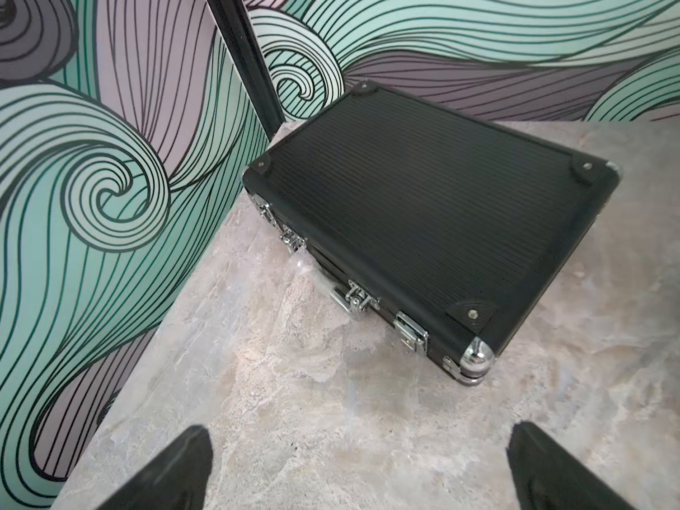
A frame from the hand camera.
Distance of the surface at x=678, y=272 from the lens, in cm? A rough figure will do. Around 23 centimeters
At what distance from the camera does the surface at x=626, y=348 appear, in cm? A rough figure will do. Around 21 centimeters
Which object lies further away from the lens, the surface at x=63, y=359 or the surface at x=531, y=407? The surface at x=63, y=359
So how far away from us is the surface at x=435, y=484 in this picture, in cm? A rough figure will do. Around 20 centimeters
Say which is nearer to the lens: the surface at x=356, y=497 or the surface at x=446, y=130. The surface at x=356, y=497
Taking depth into account, what's the distance between the surface at x=435, y=484 and the surface at x=356, y=497, in cm? A rough figure will do. Around 6 centimeters
Give me the direct distance from the surface at x=678, y=272 to the surface at x=531, y=407. Measure in cm. A rough figure will do. Around 17 centimeters
